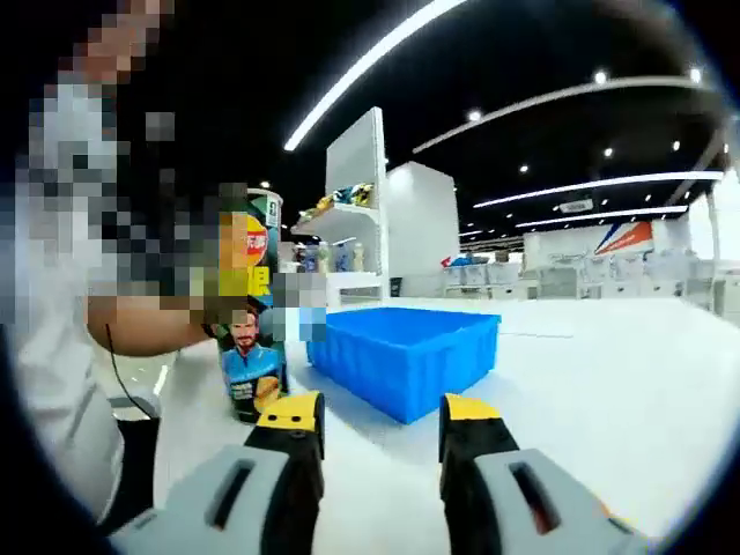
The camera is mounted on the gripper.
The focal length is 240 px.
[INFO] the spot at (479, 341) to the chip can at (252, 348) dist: 8.5 inches
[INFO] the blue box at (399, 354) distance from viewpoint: 7.0 inches
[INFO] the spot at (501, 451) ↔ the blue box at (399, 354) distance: 4.9 inches
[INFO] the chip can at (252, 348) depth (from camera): 6.7 inches
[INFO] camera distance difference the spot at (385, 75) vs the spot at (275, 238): 65.6 inches
